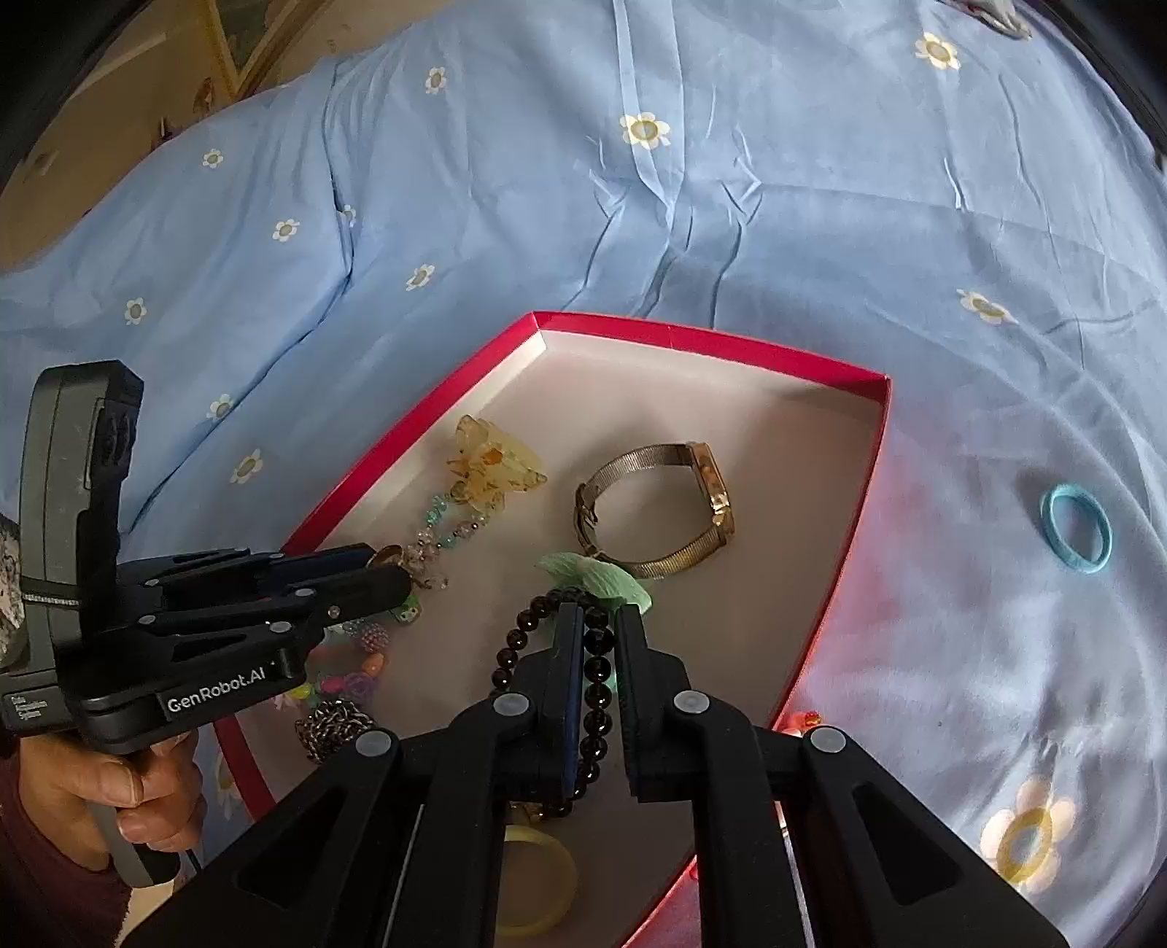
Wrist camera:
Which of the light blue flowered bedsheet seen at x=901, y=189 and the watch is at the greater distance from the camera? Answer: The light blue flowered bedsheet
need width of the watch
Measure in cm. Answer: 5.8 cm
